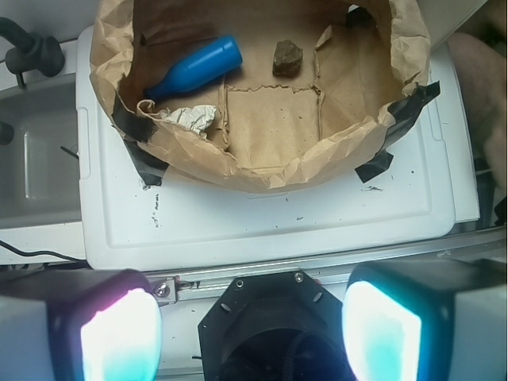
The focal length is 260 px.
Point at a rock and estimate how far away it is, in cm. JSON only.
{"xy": [287, 58], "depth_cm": 27.4}
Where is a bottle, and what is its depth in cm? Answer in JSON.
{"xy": [190, 69], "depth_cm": 26.5}
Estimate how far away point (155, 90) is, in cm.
28.2
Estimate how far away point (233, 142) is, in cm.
28.9
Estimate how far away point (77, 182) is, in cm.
29.7
